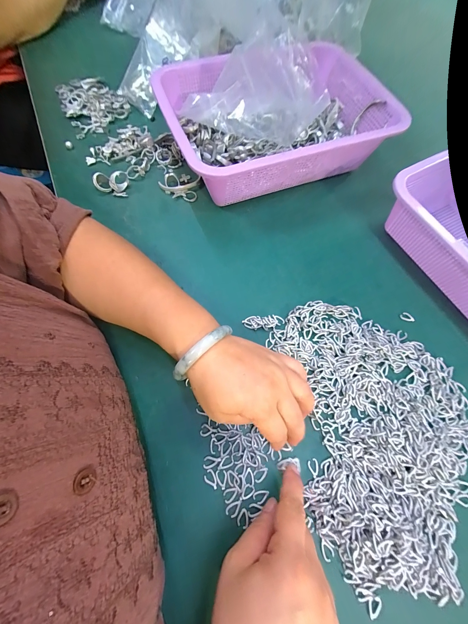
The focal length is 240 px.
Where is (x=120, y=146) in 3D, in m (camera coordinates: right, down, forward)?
(-0.176, -0.256, 0.370)

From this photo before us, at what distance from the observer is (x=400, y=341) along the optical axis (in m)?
0.280

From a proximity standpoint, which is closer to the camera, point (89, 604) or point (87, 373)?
point (89, 604)

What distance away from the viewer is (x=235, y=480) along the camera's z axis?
22.3cm

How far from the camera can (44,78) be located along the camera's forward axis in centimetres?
44.3

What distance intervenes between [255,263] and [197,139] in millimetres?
211

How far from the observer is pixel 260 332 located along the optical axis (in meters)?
0.280

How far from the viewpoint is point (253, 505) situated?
0.711ft

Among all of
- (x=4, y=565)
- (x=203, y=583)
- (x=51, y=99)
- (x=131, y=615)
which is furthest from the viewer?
(x=51, y=99)

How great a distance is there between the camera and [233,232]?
1.089ft

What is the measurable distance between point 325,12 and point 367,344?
535mm

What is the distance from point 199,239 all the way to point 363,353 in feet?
0.805

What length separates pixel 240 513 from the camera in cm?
21.4

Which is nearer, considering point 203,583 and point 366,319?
point 203,583

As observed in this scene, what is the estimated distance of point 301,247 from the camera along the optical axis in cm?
33.4

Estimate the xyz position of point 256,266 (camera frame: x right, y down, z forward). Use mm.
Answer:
(30, -60, 319)

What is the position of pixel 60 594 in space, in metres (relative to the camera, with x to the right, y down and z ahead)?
(-0.082, 0.134, 0.113)

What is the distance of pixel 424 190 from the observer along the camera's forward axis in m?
0.326

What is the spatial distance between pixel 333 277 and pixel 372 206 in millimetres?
150

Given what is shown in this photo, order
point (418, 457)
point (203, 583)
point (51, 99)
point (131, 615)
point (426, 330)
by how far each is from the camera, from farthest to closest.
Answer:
point (51, 99), point (426, 330), point (418, 457), point (203, 583), point (131, 615)

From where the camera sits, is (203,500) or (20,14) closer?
(203,500)

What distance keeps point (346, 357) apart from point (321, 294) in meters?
0.085
